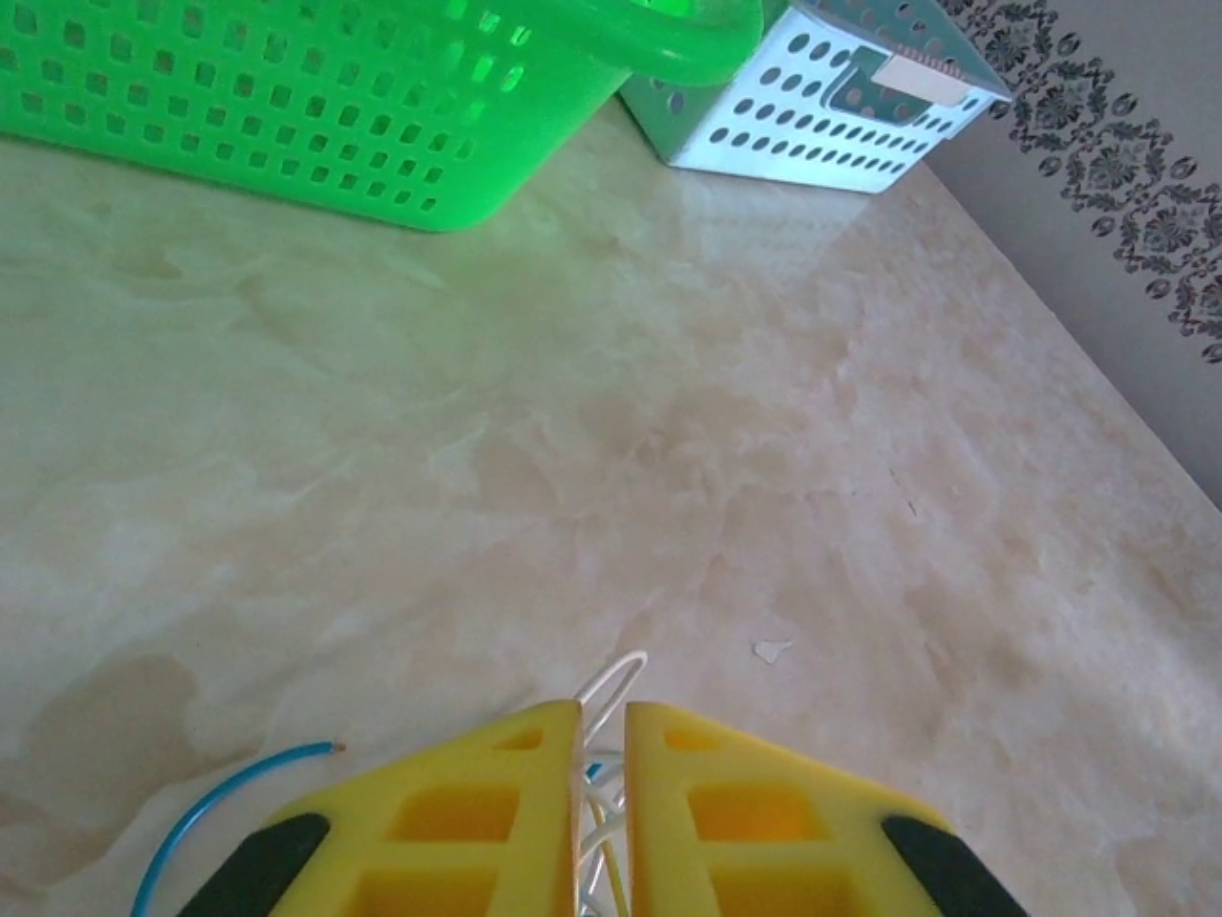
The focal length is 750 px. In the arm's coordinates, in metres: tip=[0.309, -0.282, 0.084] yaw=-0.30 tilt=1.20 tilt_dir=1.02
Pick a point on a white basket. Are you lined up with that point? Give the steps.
White basket: pixel (854, 86)
Going straight down, the gripper lands at: (408, 841)
Error right in the picture ≈ 0.120 m
Error up in the picture ≈ 0.295 m
Picture right, in the arm's axes = (cos(yaw), sin(yaw)) = (cos(-0.30), sin(-0.30)) = (0.955, -0.296)
Picture up, in the arm's axes = (-sin(yaw), cos(yaw)) = (0.296, 0.955)
Move = error right · picture right + error up · picture up = 0.120 · (0.955, -0.296) + 0.295 · (0.296, 0.955) = (0.202, 0.246) m
New position = tip + move = (0.309, -0.282) + (0.202, 0.246) = (0.511, -0.036) m
Distance to move = √(0.202² + 0.246²) = 0.318 m
Lined up (within 0.02 m)? 0.318 ≥ 0.02, so no
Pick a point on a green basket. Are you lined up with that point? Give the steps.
Green basket: pixel (405, 113)
Going straight down, the gripper lands at: (408, 841)
Error right in the picture ≈ -0.045 m
Error up in the picture ≈ 0.138 m
Picture right, in the arm's axes = (cos(yaw), sin(yaw)) = (cos(-0.30), sin(-0.30)) = (0.955, -0.296)
Picture up, in the arm's axes = (-sin(yaw), cos(yaw)) = (0.296, 0.955)
Move = error right · picture right + error up · picture up = -0.045 · (0.955, -0.296) + 0.138 · (0.296, 0.955) = (-0.002, 0.145) m
New position = tip + move = (0.309, -0.282) + (-0.002, 0.145) = (0.307, -0.137) m
Distance to move = √((-0.002)² + 0.145²) = 0.145 m
Lined up (within 0.02 m)? 0.145 ≥ 0.02, so no
